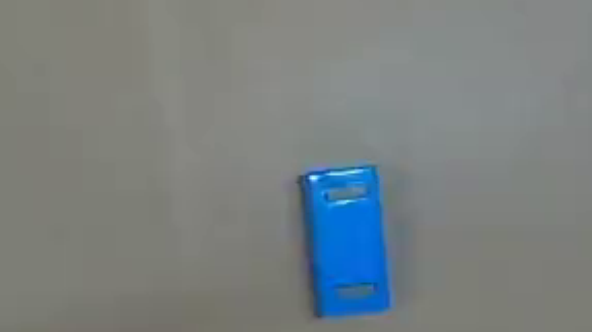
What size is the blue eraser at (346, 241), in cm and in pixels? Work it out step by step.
Actual span ≈ 10.9 cm
Endpoints: (338, 167), (354, 315)
Apparent span = √((354 - 338)² + (315 - 167)²) = 149 px
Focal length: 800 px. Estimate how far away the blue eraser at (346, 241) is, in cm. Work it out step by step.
Distance = focal length × actual span / apparent span = 800 × 10.9 / 149 = 58.5 cm
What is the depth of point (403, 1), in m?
0.609
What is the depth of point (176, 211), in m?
0.614
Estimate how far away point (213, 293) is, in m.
0.618
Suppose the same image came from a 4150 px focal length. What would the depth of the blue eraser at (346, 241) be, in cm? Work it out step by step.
Distance = focal length × actual span / apparent span = 4150 × 10.9 / 149 = 303.6 cm
